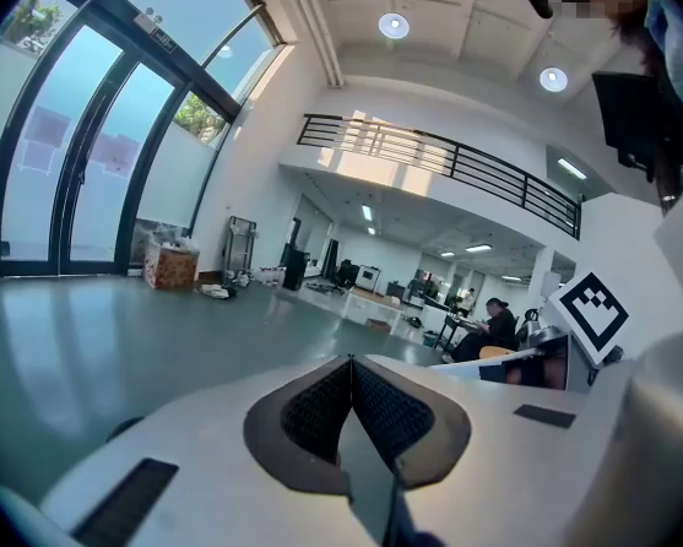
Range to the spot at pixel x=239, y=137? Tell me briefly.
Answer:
It's roughly 2.23 meters from the lens.
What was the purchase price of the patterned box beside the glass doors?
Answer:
The photo does not reveal its price.
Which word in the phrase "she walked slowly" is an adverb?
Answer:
The adverb is "slowly".
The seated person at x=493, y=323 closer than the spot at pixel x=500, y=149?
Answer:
yes
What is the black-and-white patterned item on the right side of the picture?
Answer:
A square fiducial marker.
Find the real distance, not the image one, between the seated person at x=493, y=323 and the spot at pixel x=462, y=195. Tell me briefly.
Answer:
I get 2.05 meters.
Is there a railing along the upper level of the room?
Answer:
Yes, there is.
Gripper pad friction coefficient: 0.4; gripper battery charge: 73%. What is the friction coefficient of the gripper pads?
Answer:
It is 0.4.
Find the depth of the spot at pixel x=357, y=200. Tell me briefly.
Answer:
5.01 meters.
